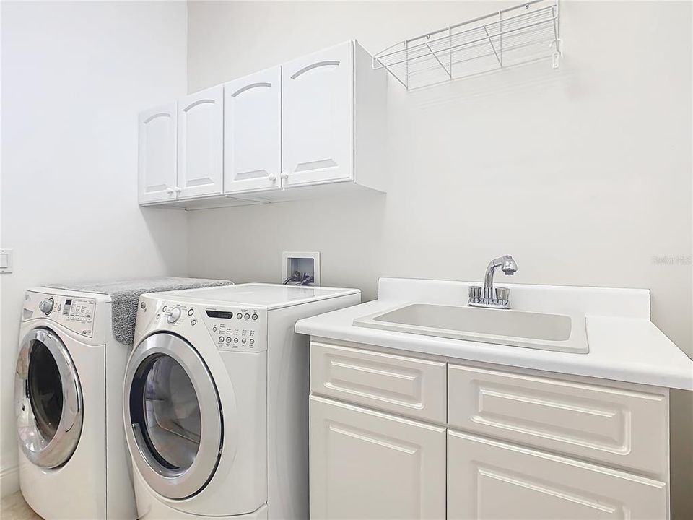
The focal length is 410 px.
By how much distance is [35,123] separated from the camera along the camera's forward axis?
194 centimetres

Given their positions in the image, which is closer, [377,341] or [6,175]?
[377,341]

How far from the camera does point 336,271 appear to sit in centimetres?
205

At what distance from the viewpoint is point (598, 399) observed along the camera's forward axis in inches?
35.9

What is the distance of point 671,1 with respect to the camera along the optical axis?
53.0 inches

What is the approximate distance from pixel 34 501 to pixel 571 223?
7.91 feet

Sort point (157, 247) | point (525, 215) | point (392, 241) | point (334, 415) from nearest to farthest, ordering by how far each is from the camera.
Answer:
point (334, 415) < point (525, 215) < point (392, 241) < point (157, 247)

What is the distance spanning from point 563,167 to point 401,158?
66 cm

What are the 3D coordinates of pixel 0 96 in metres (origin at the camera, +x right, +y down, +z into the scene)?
(-1.54, -0.73, 1.83)

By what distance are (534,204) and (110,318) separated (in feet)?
5.48

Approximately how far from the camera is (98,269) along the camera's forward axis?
7.21 ft

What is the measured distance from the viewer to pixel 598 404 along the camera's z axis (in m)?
0.92

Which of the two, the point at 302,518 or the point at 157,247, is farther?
the point at 157,247

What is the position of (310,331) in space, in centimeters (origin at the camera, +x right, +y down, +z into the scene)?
(-11, 23, 132)

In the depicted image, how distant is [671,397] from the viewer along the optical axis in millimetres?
1343

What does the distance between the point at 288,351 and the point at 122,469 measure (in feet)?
2.87

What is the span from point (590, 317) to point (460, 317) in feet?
1.45

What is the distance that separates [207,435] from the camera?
4.32 ft

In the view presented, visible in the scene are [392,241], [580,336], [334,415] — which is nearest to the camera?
[580,336]

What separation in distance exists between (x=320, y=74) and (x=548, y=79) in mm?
879

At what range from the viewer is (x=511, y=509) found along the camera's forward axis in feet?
3.31

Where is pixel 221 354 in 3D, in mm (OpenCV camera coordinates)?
(-403, 307, 1327)
